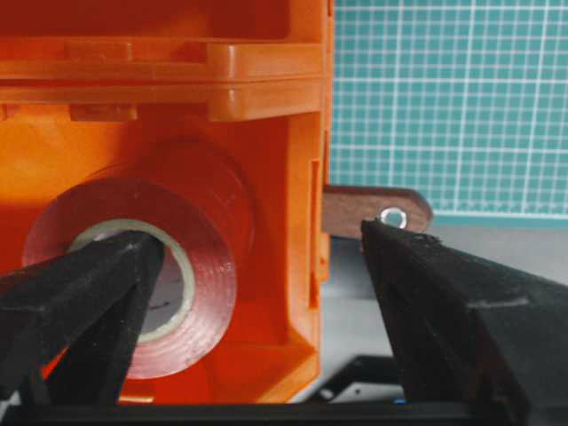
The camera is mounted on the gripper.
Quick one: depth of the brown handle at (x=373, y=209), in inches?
10.0 in
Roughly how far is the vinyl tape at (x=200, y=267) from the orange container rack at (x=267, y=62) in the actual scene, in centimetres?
5.7 cm
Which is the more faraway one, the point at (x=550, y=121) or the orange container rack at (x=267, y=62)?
the point at (x=550, y=121)
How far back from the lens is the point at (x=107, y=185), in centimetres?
15.0 cm
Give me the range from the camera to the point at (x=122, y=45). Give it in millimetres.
144 mm
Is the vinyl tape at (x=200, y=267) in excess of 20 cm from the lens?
no
